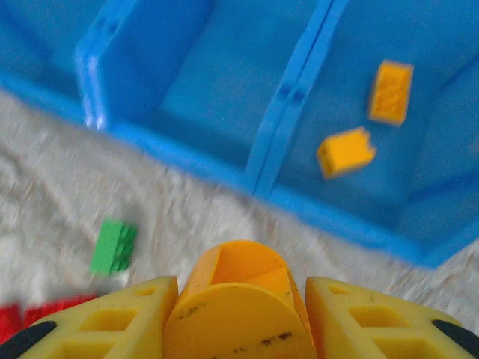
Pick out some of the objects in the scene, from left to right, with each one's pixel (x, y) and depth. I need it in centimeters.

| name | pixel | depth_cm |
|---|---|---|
| green toy brick | [114, 249] | 26.0 |
| blue plastic bin | [203, 87] | 33.0 |
| yellow toy brick | [240, 300] | 7.2 |
| yellow toy brick | [340, 153] | 27.1 |
| yellow toy brick | [390, 100] | 29.6 |
| blue plastic bin | [418, 202] | 26.6 |

